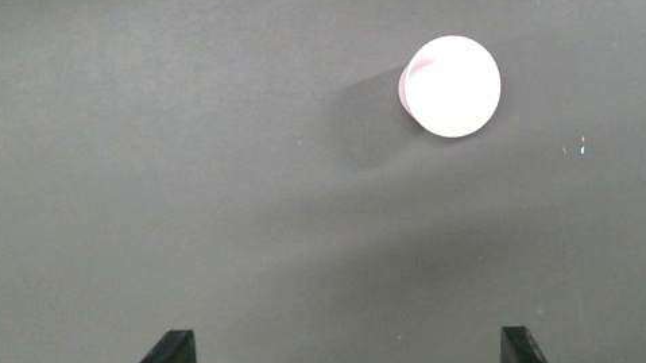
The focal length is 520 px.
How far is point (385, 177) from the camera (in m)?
0.482
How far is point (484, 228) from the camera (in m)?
0.503
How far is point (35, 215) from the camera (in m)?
0.437
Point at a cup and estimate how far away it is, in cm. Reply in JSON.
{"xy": [452, 87], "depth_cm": 40.5}
